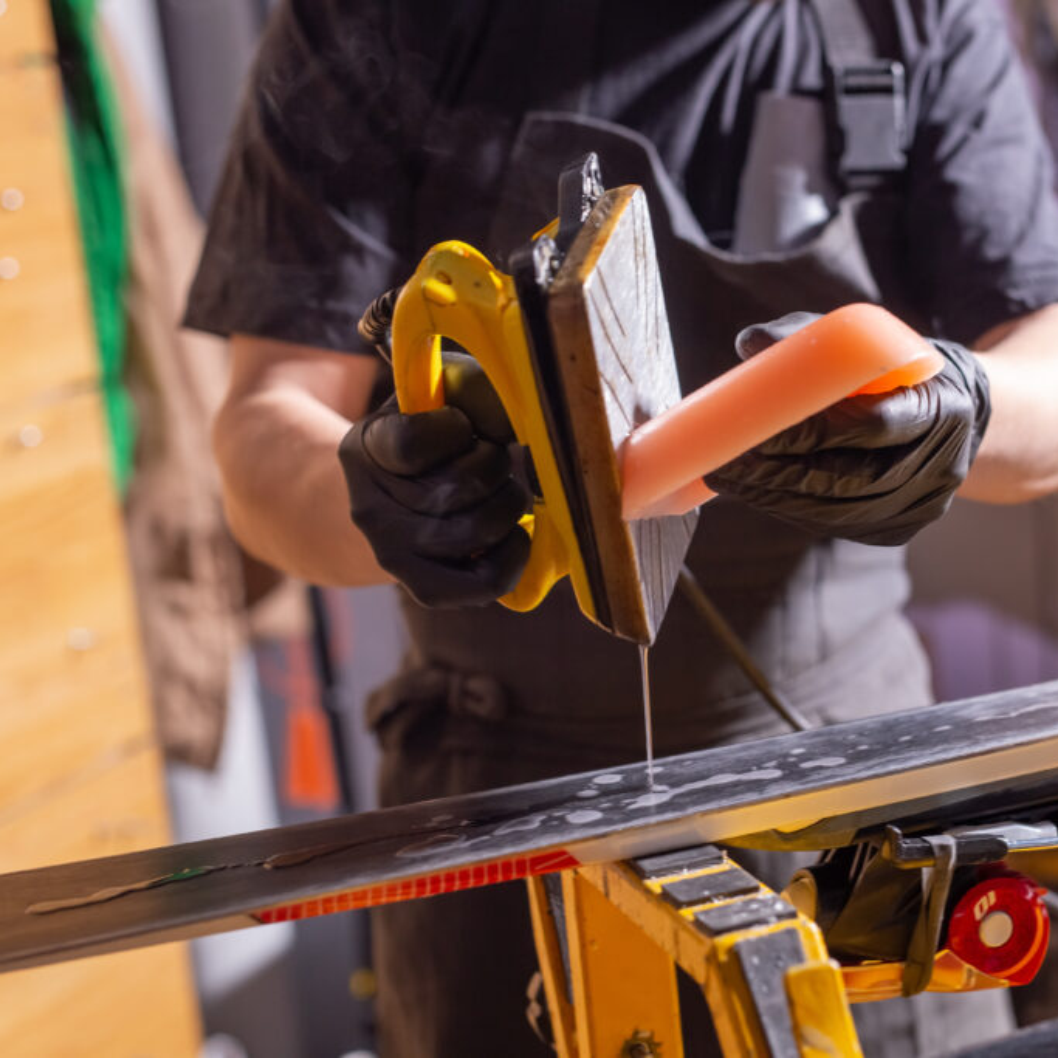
[INFO] depth at the orange wax block at 766,403: 769mm
[INFO] width across the black glove at 865,453: 100mm
[INFO] the yellow plastic grip at 508,366 longest dimension: 155mm
[INFO] measured depth of the yellow plastic grip at 508,366: 797mm
